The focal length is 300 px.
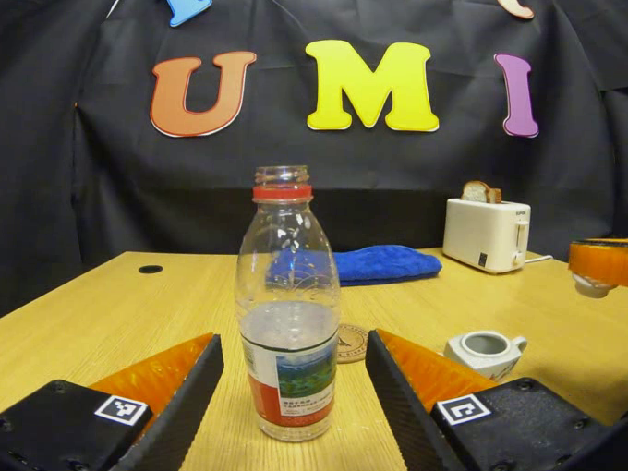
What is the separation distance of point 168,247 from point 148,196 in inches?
6.22

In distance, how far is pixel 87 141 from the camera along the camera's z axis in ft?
1.888

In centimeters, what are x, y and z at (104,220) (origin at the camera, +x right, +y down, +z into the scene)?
(-56.1, -3.6, 64.0)

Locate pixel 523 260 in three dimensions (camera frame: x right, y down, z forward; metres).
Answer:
(0.464, 0.073, 0.527)

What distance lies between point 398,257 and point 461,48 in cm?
73.3

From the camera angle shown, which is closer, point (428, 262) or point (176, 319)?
point (176, 319)

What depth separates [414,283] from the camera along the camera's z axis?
0.518 metres

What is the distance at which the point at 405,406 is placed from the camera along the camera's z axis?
0.085 meters

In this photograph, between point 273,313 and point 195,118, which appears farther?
point 195,118

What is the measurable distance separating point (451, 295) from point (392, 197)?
343mm

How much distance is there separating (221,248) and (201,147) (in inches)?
11.46

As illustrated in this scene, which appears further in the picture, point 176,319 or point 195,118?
point 195,118

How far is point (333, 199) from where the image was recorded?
2.287 ft

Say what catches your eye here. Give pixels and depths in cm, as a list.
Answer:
- wooden bench (101, 322): 30.1 cm
- round coaster (350, 344): 31.5 cm

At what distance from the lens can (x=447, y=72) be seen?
63.9 centimetres

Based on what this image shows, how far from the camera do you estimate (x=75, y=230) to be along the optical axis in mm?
585

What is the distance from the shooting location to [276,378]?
0.468 ft

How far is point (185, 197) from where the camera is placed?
2.163 ft
